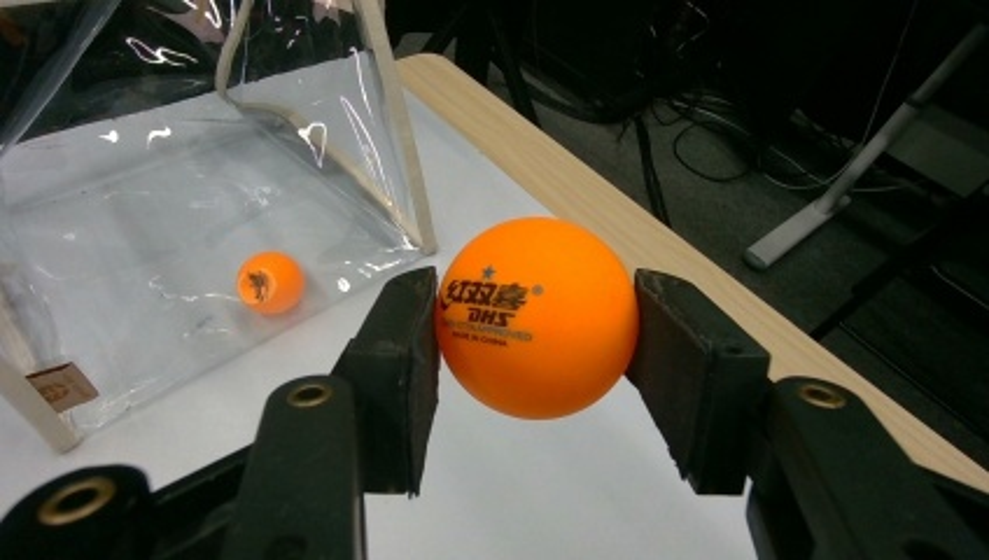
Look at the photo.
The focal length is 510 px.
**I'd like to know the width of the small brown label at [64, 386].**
0.8 inches.

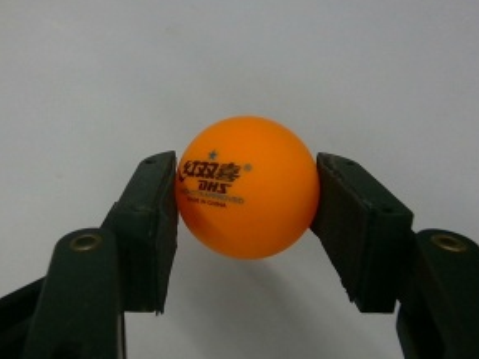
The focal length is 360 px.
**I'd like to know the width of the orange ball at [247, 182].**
1.3 inches.

